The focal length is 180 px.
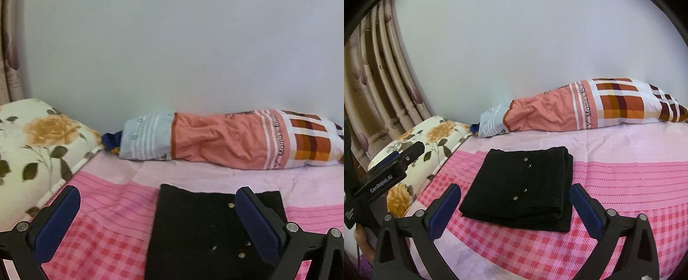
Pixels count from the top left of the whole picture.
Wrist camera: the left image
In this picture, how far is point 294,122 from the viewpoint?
0.487m

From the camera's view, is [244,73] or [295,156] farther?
[244,73]

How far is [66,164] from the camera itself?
412mm

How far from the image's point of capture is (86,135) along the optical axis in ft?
1.660

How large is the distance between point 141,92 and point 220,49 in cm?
31.0

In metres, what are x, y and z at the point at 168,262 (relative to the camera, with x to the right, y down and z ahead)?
(-0.002, 0.186, 0.237)

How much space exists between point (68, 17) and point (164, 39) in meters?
0.407

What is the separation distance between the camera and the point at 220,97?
0.594 m

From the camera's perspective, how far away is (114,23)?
0.522 m

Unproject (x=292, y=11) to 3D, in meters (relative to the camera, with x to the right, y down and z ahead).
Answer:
(0.424, -0.425, 0.409)

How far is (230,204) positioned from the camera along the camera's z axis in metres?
0.333

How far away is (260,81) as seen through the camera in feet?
1.795

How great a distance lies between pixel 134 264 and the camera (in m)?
0.257

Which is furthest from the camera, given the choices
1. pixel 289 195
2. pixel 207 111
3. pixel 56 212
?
pixel 207 111

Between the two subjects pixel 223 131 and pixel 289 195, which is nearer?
pixel 289 195

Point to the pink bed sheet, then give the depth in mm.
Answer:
[108,254], 270 mm

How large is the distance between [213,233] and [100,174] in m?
0.317

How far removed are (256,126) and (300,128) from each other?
155 millimetres
